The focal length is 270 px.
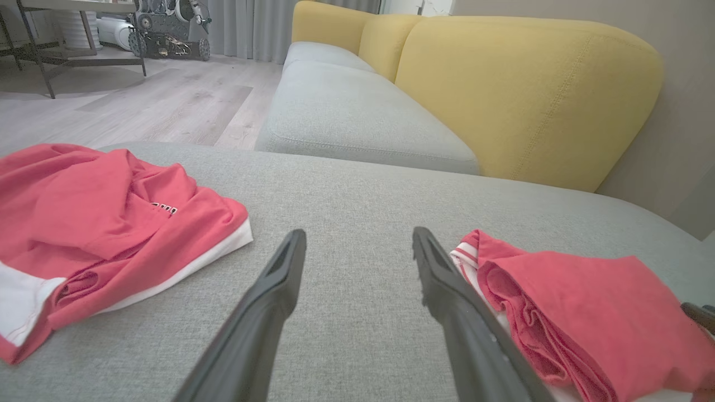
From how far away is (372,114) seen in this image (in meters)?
0.71

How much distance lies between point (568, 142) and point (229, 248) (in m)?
0.74

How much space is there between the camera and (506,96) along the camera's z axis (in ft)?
2.26

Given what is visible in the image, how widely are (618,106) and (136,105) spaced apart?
2.01m

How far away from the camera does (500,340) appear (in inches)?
2.39

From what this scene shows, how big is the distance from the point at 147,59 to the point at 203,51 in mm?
538

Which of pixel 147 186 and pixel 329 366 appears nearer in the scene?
pixel 329 366

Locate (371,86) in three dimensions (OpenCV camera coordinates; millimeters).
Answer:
(54, -482, 1035)

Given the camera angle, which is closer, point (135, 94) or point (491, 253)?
point (491, 253)

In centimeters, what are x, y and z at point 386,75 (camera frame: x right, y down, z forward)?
(17.3, -83.2, 163.9)

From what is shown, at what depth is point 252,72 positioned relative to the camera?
2.60 metres

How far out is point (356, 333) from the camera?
0.19 metres

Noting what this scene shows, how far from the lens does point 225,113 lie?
1576mm

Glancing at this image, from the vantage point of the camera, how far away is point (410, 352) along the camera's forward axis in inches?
7.50

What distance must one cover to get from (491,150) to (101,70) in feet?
8.58

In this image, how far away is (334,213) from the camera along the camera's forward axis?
0.30 meters

